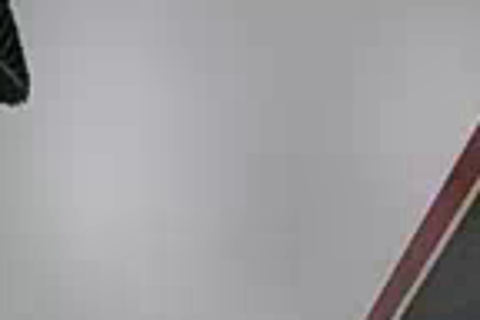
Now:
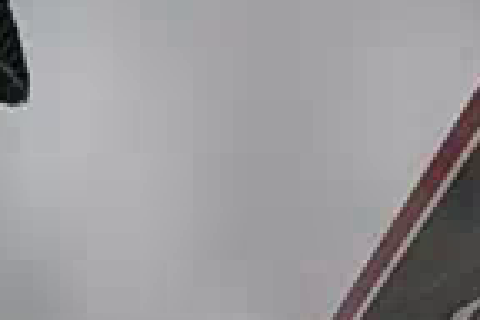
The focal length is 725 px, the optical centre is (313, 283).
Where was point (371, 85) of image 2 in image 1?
[391, 81]
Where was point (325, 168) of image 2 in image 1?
[348, 166]
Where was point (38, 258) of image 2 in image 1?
[72, 254]
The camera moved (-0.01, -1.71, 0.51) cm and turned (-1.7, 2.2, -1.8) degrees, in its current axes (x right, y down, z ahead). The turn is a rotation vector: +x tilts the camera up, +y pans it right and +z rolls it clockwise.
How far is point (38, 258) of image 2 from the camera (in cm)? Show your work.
Same point in image 1: (72, 254)
Lens distortion: small
Corrected for the turn = (72, 254) rotated by (1.7, -2.2, 1.8) degrees = (42, 224)
Shift in y = 224 - 258 = -34 px
Pixels from centre = 224 - 283 = -59 px
Depth = (focal length * move down - pixels from centre * move ahead) / shift = (725 * (-1.71) - (-59) * 0.51) / (-34) = (-1239.75 - (-30.09)) / (-34) = -1209.66 / (-34) = 35.6 cm
